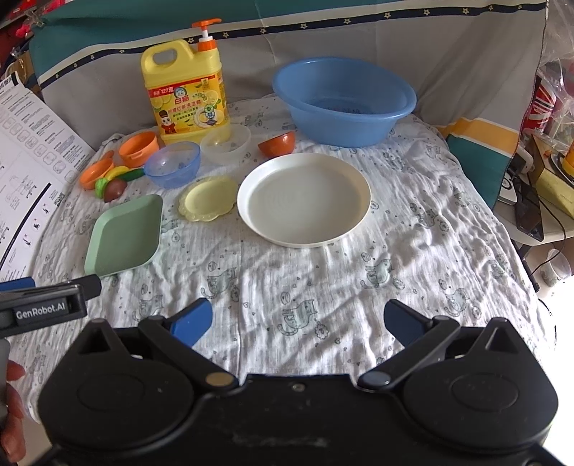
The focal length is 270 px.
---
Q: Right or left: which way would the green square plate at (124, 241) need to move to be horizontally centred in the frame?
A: right
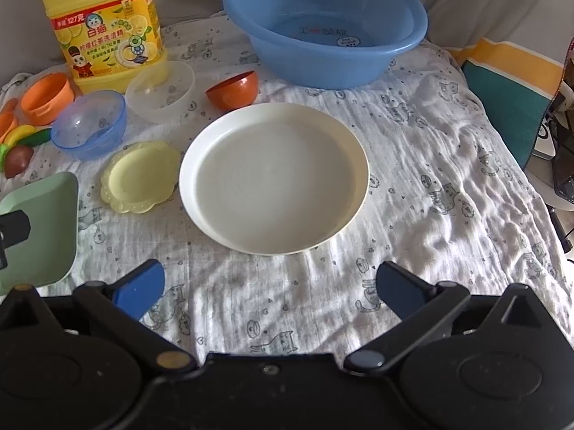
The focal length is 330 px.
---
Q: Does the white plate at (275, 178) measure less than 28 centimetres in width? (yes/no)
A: Yes
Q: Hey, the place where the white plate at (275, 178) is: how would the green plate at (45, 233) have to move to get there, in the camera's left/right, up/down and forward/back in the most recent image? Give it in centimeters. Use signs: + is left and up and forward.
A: -25.7, 6.1, 3.6
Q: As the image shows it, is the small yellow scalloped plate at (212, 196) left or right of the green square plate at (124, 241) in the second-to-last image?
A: right
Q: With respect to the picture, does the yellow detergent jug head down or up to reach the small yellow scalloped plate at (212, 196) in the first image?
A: down
